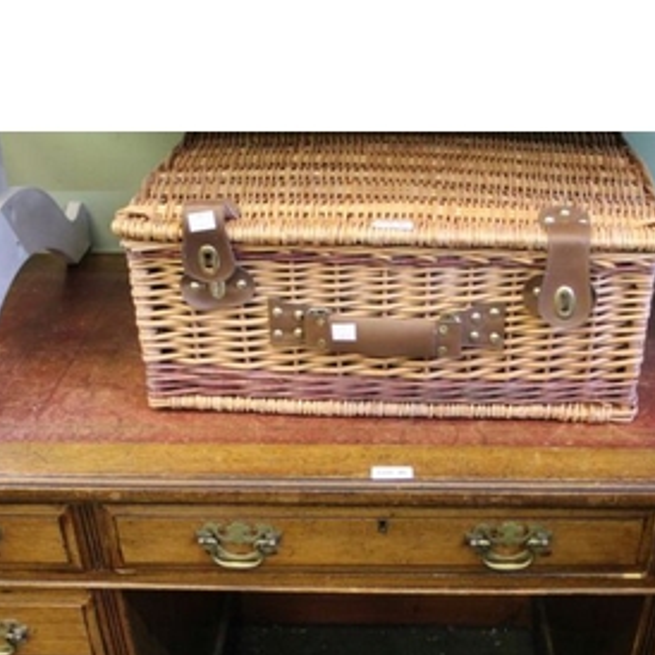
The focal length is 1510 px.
<question>What distance separates the wicker hamper from the camera in meters? Just the number.</question>
<answer>1.59</answer>
<question>Find the depth of the woven wicker lid. [meters] Just the number.</question>
<answer>1.63</answer>
<question>What distance is the desk drawer at (x=378, y=541) from the camera at in meters? Just the number.</question>
<answer>1.66</answer>
<question>Give me the range from the camera to the spot at (x=285, y=386). [meters] Just the number.</question>
<answer>1.68</answer>
<question>Distance of the spot at (x=374, y=175) from camera < 3 m?</question>
<answer>yes</answer>
<question>What's the z-distance of the spot at (x=584, y=431) from the camera in meters? Just the number.</question>
<answer>1.68</answer>
<question>How far does the spot at (x=519, y=362) lie from the point of view of this shot in meters? Just the number.</question>
<answer>1.65</answer>
